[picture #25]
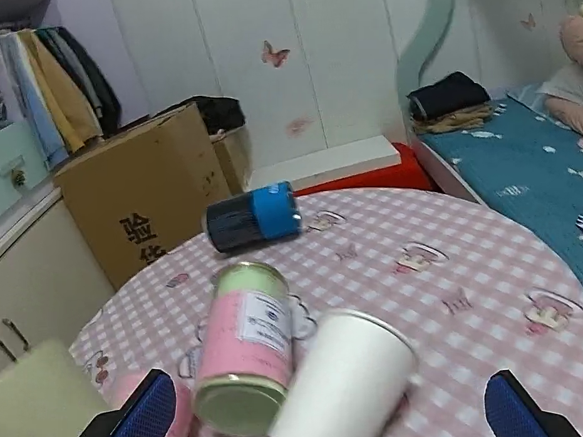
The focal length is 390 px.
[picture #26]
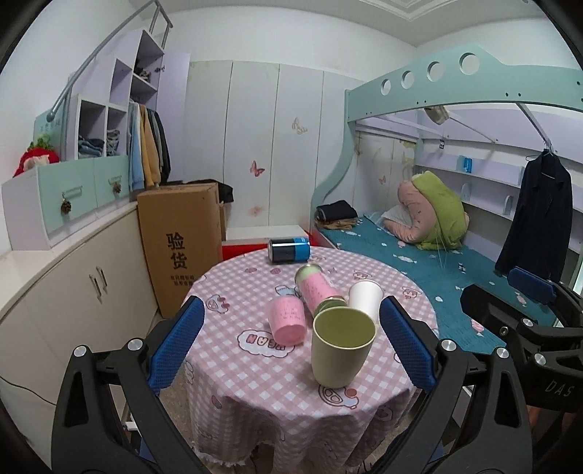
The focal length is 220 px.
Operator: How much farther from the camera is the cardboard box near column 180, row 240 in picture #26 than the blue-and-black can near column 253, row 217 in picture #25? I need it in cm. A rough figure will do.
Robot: 68 cm.
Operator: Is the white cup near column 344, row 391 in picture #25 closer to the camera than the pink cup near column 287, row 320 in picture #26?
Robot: Yes.
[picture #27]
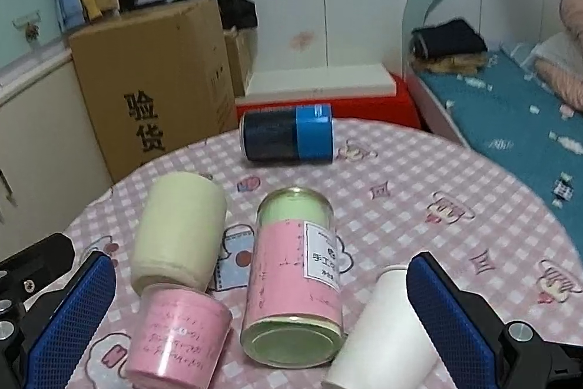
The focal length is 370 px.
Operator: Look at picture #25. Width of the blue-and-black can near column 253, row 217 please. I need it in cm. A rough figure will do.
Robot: Approximately 6 cm.
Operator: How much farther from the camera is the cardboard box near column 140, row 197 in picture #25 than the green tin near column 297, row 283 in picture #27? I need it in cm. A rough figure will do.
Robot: 82 cm.
